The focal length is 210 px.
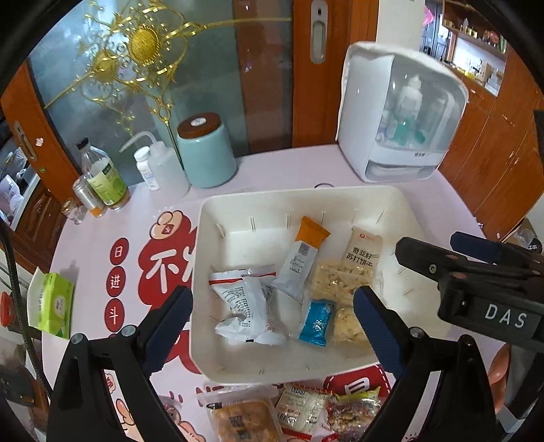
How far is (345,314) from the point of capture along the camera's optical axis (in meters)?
0.246

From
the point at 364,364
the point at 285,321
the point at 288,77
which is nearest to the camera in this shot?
the point at 364,364

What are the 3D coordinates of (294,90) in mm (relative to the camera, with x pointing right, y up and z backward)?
(54, 310, -388)

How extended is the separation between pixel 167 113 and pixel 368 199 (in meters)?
0.439

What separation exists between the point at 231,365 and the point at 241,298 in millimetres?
103

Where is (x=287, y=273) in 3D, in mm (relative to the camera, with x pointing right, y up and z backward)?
(24, -60, -284)

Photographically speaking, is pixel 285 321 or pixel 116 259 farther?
pixel 116 259

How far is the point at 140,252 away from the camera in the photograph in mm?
341

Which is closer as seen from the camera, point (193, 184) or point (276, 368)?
point (276, 368)

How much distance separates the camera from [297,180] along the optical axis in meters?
0.425

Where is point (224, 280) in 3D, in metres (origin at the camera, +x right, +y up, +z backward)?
(-0.061, -0.067, -0.269)

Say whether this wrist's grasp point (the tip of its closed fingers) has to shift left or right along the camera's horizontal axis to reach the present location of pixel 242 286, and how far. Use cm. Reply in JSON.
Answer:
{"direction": "left", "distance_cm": 3.4}

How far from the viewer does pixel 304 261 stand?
0.966 feet

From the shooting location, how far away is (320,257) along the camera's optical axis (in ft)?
1.062

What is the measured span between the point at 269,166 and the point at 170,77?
301 millimetres

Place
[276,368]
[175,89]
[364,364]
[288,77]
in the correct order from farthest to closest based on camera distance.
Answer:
1. [288,77]
2. [175,89]
3. [276,368]
4. [364,364]

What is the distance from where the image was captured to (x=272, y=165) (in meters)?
0.456

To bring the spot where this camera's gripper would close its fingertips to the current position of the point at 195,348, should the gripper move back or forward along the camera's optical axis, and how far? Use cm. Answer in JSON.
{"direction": "forward", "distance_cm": 5.3}

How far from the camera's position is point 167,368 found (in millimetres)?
230

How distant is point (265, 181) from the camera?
426mm

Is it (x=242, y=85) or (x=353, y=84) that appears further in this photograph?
(x=242, y=85)

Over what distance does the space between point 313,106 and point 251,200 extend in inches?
12.13

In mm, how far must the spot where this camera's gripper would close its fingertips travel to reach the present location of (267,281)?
149

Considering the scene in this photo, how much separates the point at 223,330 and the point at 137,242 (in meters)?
0.259

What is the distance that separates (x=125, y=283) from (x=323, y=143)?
1.861 ft

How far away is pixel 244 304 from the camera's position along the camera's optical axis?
232 millimetres

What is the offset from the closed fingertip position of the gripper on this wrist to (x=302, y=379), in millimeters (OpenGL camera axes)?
(31, -108, -31)
